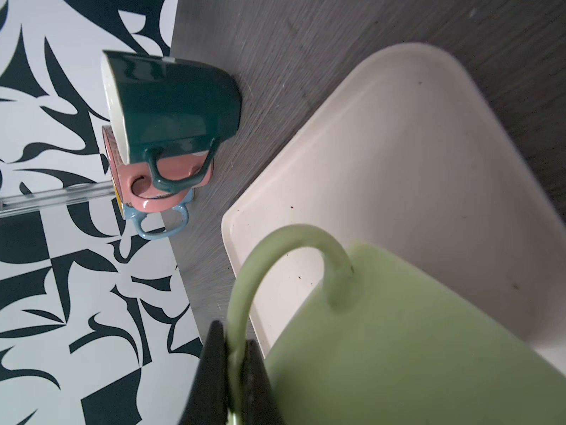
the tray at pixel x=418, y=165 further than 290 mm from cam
No
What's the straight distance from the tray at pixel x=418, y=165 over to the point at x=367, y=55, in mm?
They're about 63 mm apart.
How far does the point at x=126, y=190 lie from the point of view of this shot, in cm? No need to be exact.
Somewhere near 24 cm.
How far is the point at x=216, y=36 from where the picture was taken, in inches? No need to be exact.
The camera is 10 in from the point at x=216, y=36.
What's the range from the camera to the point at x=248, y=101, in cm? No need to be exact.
The camera is 23 cm from the point at x=248, y=101.
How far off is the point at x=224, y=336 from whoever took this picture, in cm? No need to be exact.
I'd estimate 8 cm.
